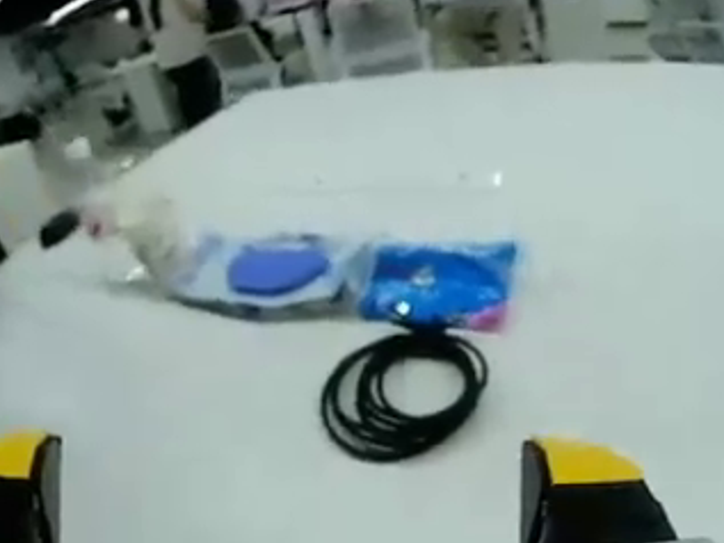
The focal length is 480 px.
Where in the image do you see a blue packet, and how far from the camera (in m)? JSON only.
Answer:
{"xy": [444, 281], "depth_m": 0.418}

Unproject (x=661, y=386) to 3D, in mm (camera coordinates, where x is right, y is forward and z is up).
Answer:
(210, 284, -85)

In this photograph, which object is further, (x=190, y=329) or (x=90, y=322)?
(x=90, y=322)

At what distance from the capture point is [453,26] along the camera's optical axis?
107.21 inches

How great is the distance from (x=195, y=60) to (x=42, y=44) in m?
2.39

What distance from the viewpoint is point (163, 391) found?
37.5cm

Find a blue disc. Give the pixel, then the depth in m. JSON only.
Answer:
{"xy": [268, 272], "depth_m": 0.476}

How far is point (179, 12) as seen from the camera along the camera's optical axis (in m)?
2.90

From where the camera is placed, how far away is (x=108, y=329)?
0.46m

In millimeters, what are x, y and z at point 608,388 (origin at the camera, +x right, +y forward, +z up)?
(172, 298, -84)

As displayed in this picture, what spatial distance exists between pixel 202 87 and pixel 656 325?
3.63 metres

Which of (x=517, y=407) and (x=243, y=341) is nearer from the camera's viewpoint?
(x=517, y=407)

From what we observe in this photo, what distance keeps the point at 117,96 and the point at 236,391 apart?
4.92m

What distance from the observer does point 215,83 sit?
3346mm

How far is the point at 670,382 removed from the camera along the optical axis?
28.4cm

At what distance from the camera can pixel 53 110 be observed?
4164 mm

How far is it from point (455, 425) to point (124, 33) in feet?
18.04

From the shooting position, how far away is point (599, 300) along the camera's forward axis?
36.8 centimetres

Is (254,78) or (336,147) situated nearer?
(336,147)
